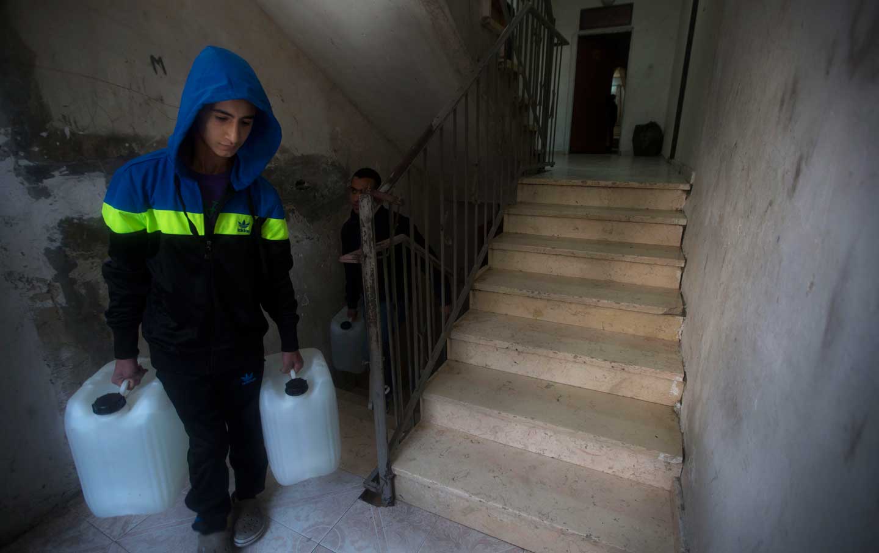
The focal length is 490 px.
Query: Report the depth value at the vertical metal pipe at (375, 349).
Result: 182.7 centimeters.
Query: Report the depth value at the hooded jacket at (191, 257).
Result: 150.1 centimeters.
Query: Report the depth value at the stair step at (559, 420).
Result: 194.0 centimeters.
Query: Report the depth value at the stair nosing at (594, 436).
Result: 185.6 centimeters.
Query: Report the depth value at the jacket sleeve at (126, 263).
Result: 145.2 centimeters.
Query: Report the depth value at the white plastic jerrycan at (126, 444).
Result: 158.7 centimeters.
